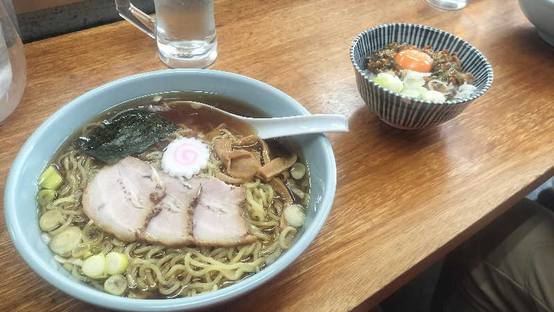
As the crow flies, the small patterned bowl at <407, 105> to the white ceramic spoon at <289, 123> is 9.6 centimetres.
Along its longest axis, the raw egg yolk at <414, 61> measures 3.4 centimetres.
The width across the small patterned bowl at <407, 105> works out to 11.3 centimetres.
